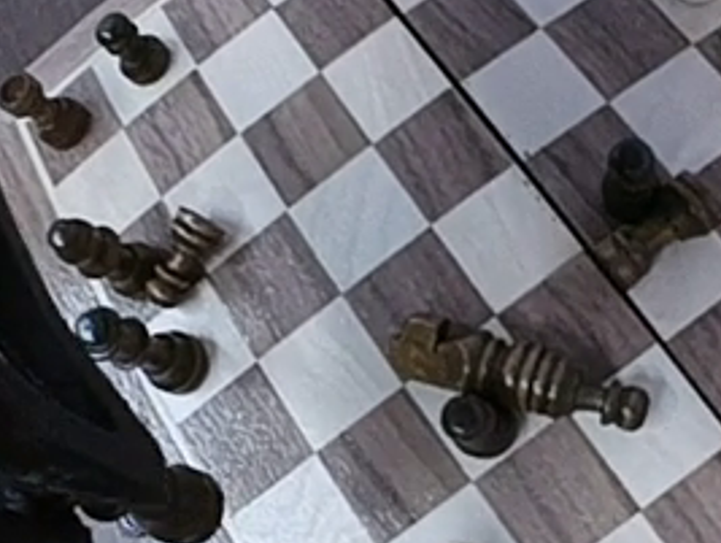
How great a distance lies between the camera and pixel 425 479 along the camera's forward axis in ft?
0.745

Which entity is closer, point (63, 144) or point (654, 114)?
point (654, 114)

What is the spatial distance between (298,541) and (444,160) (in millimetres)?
108

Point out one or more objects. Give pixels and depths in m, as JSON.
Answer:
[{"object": "board", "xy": [341, 409], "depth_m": 0.239}]

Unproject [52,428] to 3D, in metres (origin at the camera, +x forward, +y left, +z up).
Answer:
(0.130, 0.046, -0.022)

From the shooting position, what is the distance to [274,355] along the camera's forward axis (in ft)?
0.817

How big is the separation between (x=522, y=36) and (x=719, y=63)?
0.182 feet

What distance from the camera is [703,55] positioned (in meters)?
0.235

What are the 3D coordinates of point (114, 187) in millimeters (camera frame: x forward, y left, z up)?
(281, 77, 26)

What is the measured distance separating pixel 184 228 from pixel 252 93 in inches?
1.92

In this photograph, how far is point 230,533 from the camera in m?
0.240

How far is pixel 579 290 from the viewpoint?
0.227 m

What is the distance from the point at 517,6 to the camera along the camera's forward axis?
255 millimetres

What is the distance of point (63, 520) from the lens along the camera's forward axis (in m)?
0.159

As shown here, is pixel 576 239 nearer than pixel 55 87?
Yes

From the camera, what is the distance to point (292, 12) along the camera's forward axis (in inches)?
10.94

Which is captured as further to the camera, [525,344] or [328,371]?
[328,371]

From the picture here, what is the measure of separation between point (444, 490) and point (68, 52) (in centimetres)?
19.5
